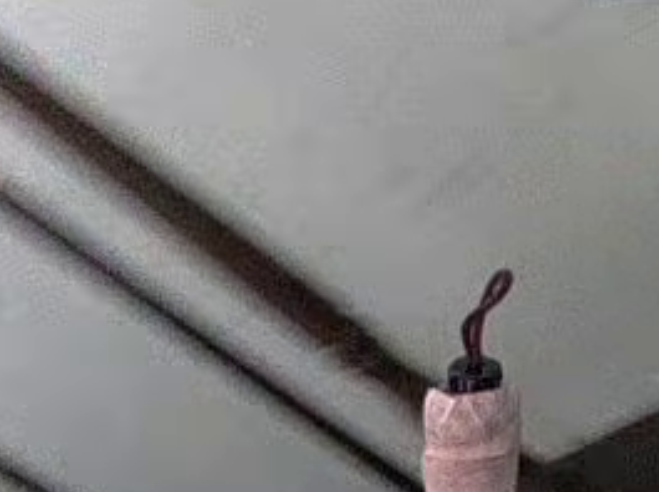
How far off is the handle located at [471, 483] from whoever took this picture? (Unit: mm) 147 mm
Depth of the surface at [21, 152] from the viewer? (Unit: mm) 497 mm
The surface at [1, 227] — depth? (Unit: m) 0.547 m
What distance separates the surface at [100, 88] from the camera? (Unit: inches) 17.7 in
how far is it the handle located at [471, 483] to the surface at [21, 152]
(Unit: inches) 15.7 in
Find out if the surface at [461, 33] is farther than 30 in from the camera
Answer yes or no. No
